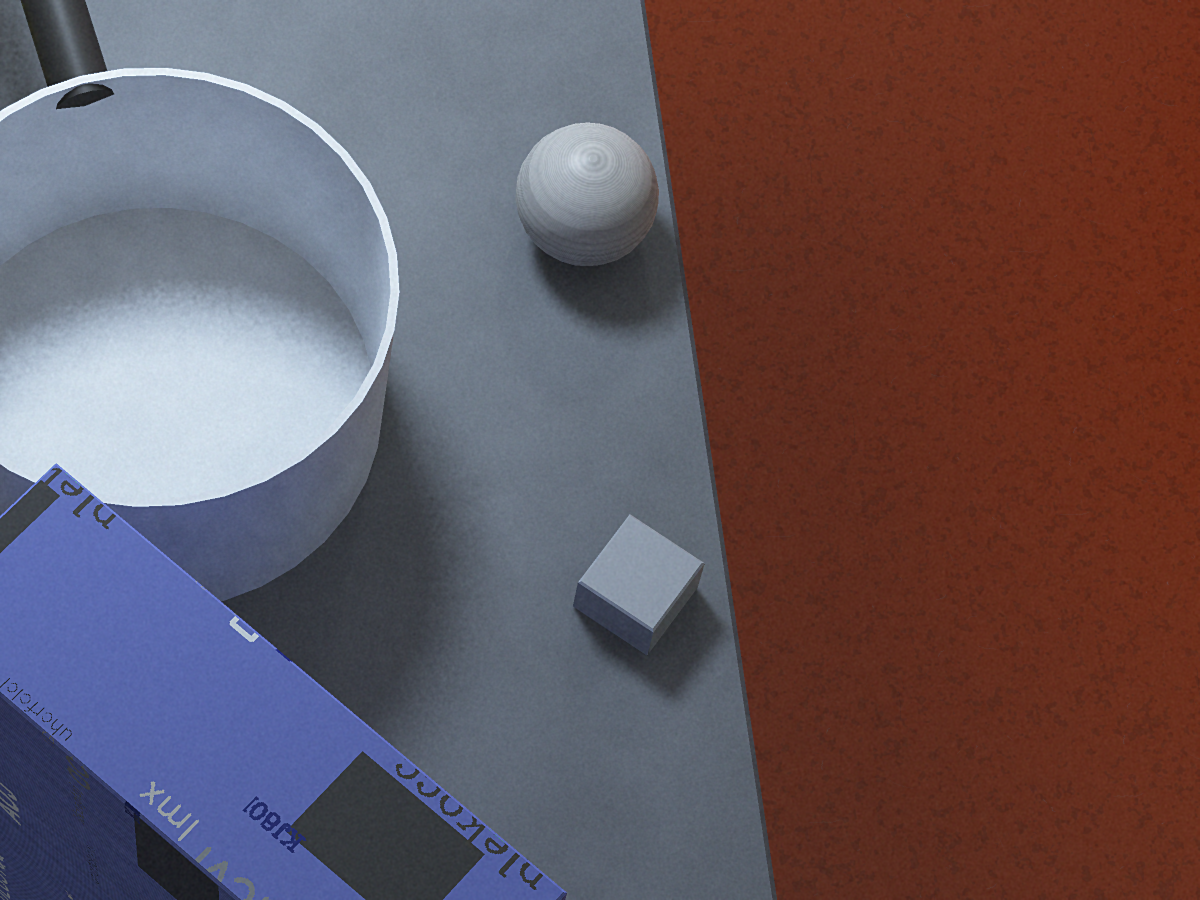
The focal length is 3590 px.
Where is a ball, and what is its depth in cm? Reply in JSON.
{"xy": [587, 194], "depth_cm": 131.0}
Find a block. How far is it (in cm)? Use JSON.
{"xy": [638, 584], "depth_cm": 127.4}
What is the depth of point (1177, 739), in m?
2.196
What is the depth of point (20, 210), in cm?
130.9
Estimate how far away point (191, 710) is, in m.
0.962
